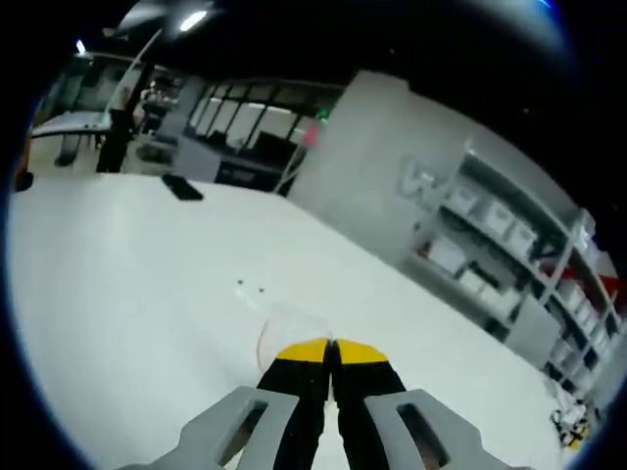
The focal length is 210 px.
<question>Looking at this photo, would you say the spot at (x=168, y=305) is nearer to the camera than the spot at (x=401, y=233)?</question>
<answer>yes</answer>
<question>From where this photo was taken, how far away is the spot at (x=243, y=334)?</question>
<answer>0.7 feet</answer>
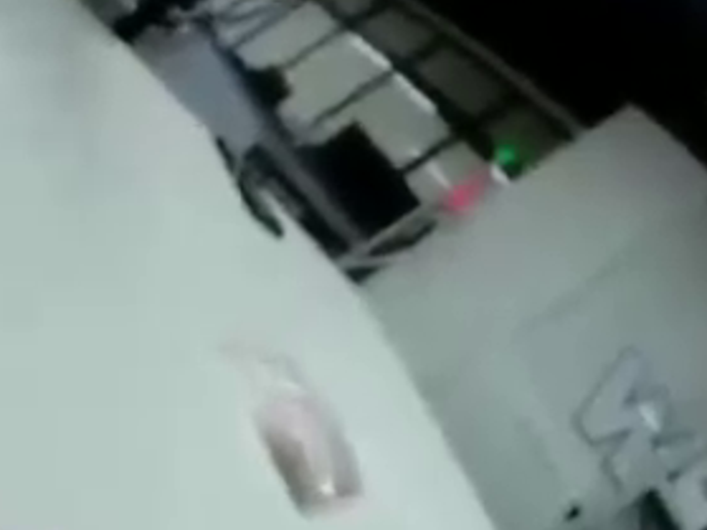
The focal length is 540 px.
<question>Looking at this photo, would you say the spot at (x=642, y=201) is nearer to the camera than the spot at (x=305, y=46)?</question>
<answer>yes</answer>
<question>From where this photo was taken, how far away is the spot at (x=642, y=290)?</question>
<answer>8.4 feet</answer>
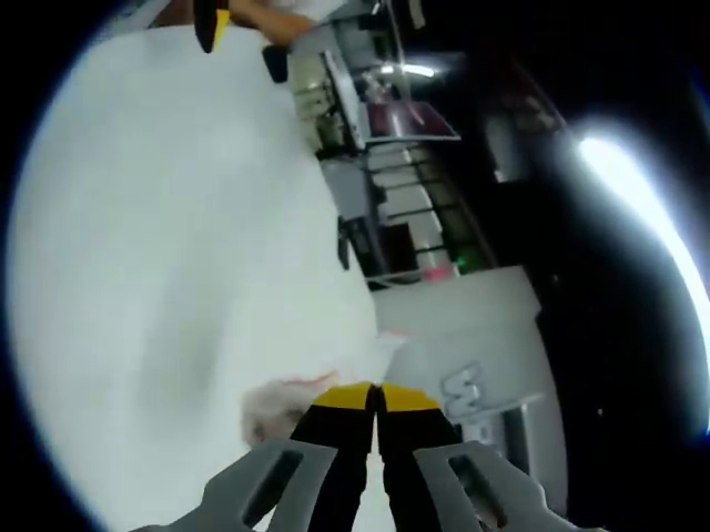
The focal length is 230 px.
<question>Looking at this photo, would you say the spot at (x=180, y=299) is nearer to the camera than the spot at (x=476, y=295)?</question>
<answer>yes</answer>
<question>From where this photo was taken, how far away is the spot at (x=332, y=294)?</question>
<answer>1.8 feet</answer>
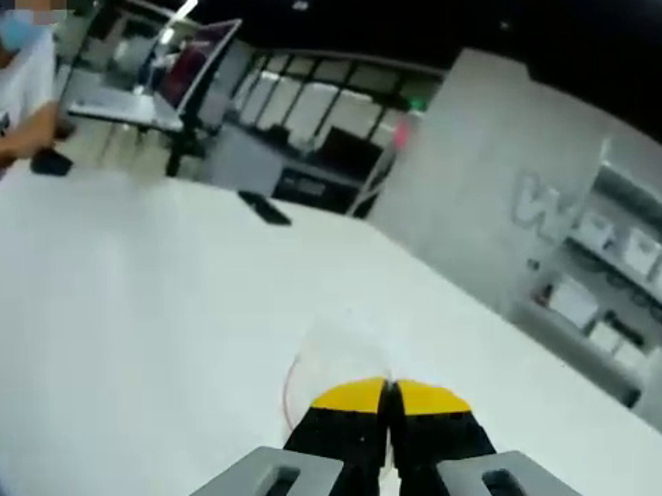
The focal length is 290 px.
<question>Looking at this photo, would you say the spot at (x=338, y=89) is nearer to the camera than the spot at (x=224, y=171)?</question>
<answer>no</answer>
<question>From where this photo was taken, how far away is the spot at (x=320, y=241)?</question>
<answer>2.4 feet</answer>
